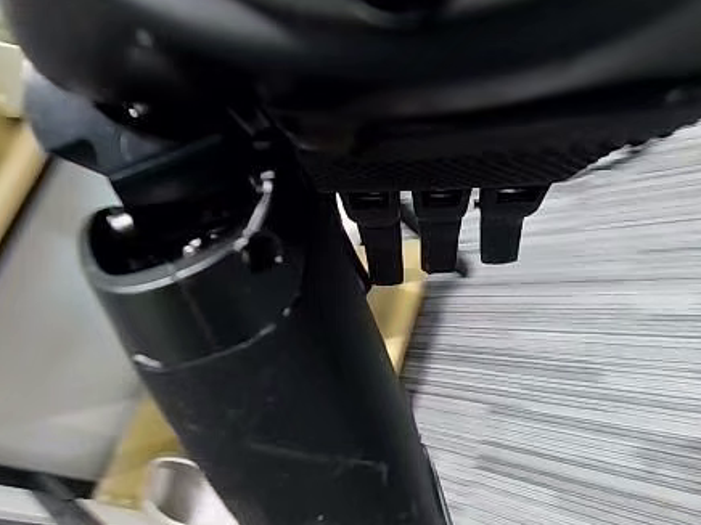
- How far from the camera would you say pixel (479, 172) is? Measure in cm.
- 7.1 centimetres.
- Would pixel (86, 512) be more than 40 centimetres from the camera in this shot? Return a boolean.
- True
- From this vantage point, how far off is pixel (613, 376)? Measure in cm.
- 64.0 centimetres.
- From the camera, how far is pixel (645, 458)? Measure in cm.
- 56.5 centimetres.
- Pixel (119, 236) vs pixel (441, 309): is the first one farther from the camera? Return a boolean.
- False
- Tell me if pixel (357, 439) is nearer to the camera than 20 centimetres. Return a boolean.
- True
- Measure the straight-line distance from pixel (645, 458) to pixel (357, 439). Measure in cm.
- 65.0 centimetres.
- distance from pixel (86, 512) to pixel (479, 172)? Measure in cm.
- 71.0 centimetres.
